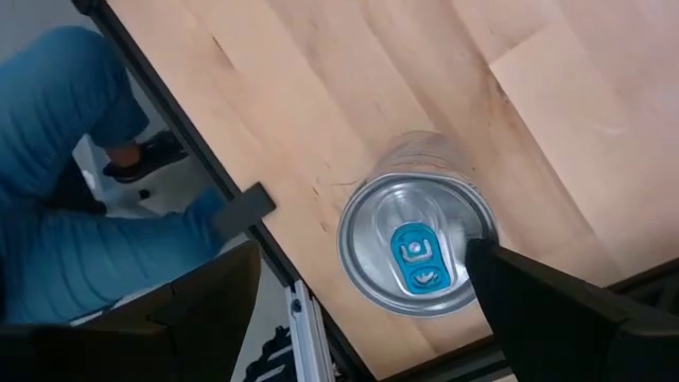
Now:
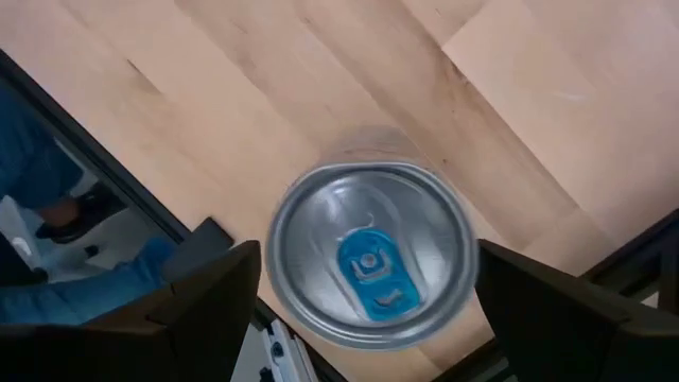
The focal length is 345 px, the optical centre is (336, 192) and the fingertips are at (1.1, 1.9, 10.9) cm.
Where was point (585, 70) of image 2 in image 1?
[625, 108]
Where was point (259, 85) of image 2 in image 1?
[320, 77]
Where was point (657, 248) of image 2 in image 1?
[660, 284]
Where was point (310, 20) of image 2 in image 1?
[373, 24]
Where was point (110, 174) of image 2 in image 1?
[184, 132]
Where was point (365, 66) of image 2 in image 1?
[416, 72]
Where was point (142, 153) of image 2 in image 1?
[214, 118]
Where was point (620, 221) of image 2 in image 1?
[630, 253]
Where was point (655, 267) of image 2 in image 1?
[654, 300]
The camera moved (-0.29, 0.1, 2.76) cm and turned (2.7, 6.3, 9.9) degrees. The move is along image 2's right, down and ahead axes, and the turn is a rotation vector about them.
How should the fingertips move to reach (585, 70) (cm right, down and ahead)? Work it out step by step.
Match in image 1: (625, 108)
Lens distortion: small
Corrected for the turn = (625, 108) rotated by (-2.7, -6.3, -9.9) degrees = (548, 90)
Disparity in x = 548 - 585 = -37 px
Pixels from centre = 548 - 336 = 212 px
Depth = (focal length * move right - pixels from centre * move ahead) / disparity = (345 * (-0.29) - 212 * 2.76) / (-37) = (-100.05 - 585.12) / (-37) = -685.17 / (-37) = 18.5 cm
Right of the camera: about 13.5 cm
Down from the camera: about -6.7 cm
From the fingertips = (right, down, depth) - fingertips = (13.5, -6.7, 18.5) - (1.1, 1.9, 10.9) = (12.4, -8.6, 7.6) cm
If I closed now, would that point be between the fingertips? no
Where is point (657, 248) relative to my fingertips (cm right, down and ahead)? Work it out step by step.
Match in image 1: (660, 284)
Lens distortion: small
Corrected for the turn = (660, 284) rotated by (-2.7, -6.3, -9.9) degrees = (609, 243)
Disparity in x = 609 - 657 = -48 px
Pixels from centre = 609 - 336 = 273 px
Depth = (focal length * move right - pixels from centre * move ahead) / disparity = (345 * (-0.29) - 273 * 2.76) / (-48) = (-100.05 - 753.48) / (-48) = -853.53 / (-48) = 17.8 cm
Right of the camera: about 16.8 cm
Down from the camera: about 2.9 cm
From the fingertips = (right, down, depth) - fingertips = (16.8, 2.9, 17.8) - (1.1, 1.9, 10.9) = (15.7, 1.0, 6.9) cm
If I closed now, would that point be between the fingertips? no
